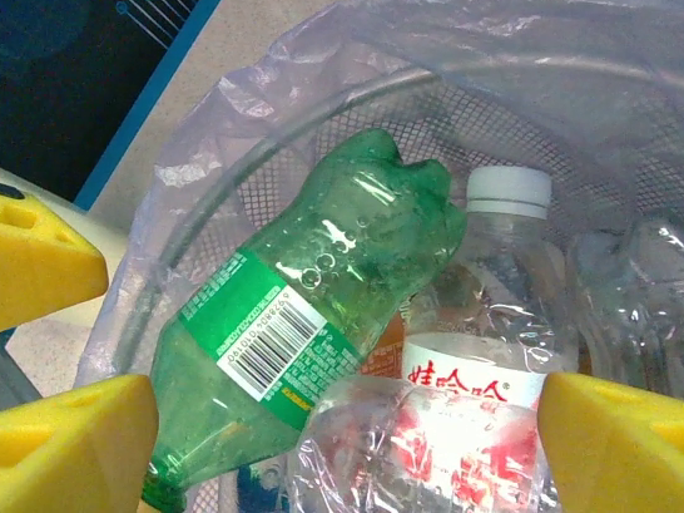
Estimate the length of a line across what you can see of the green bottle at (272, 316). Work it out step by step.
Physical span ≈ 5.3 cm
Opposite edges: (218, 270), (342, 375)
Span in pixels = sqrt((342 - 218)^2 + (375 - 270)^2) = 162 px
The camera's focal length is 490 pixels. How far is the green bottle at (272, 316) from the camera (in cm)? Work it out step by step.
Depth = focal length * physical span / span in pixels = 490 * 5.3 / 162 = 16.0 cm
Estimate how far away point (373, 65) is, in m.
0.171
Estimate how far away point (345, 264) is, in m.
0.160
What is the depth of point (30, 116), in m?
0.676
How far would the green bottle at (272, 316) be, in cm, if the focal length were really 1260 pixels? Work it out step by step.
Depth = focal length * physical span / span in pixels = 1260 * 5.3 / 162 = 41.2 cm
